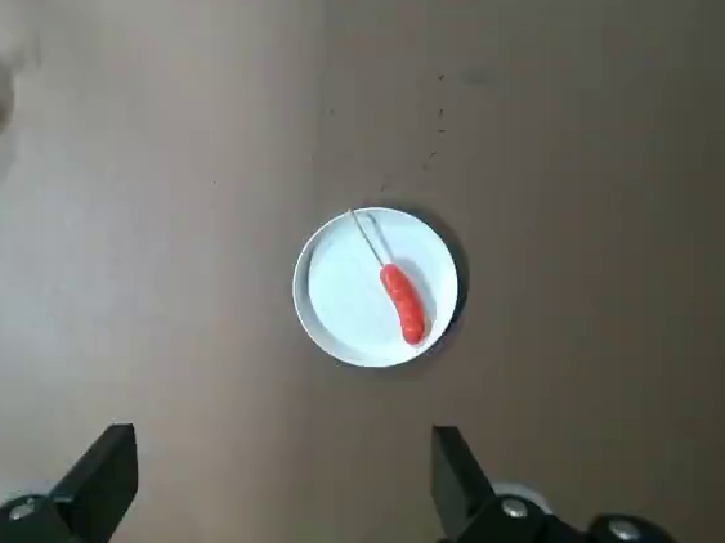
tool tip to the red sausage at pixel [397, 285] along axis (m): 0.39
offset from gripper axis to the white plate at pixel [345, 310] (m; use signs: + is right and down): [0.04, 0.06]
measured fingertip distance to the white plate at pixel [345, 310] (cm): 43
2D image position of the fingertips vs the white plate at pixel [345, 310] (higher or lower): lower
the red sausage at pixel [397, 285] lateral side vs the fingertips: right
